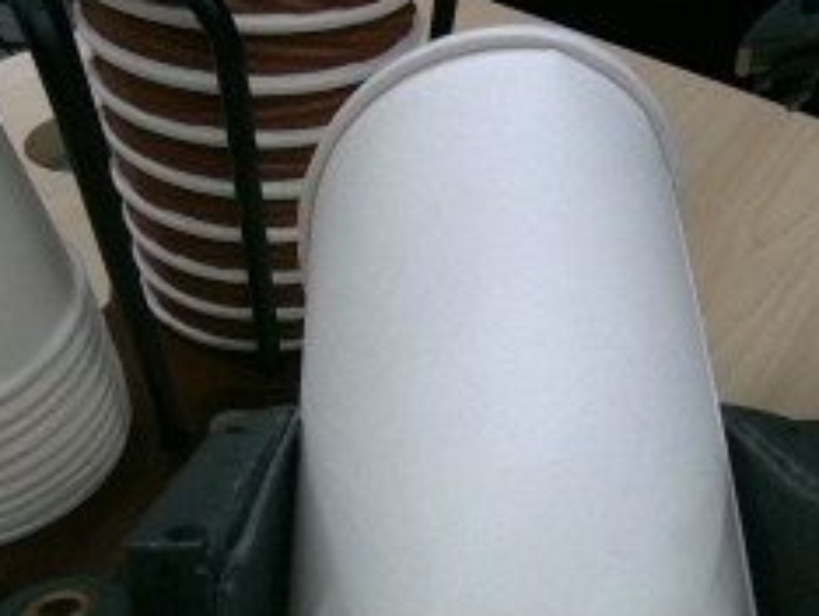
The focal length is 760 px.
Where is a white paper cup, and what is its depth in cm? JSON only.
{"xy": [509, 376], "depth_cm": 7.3}
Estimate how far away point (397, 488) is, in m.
0.073
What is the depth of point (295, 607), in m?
0.081
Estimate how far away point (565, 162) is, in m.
0.088
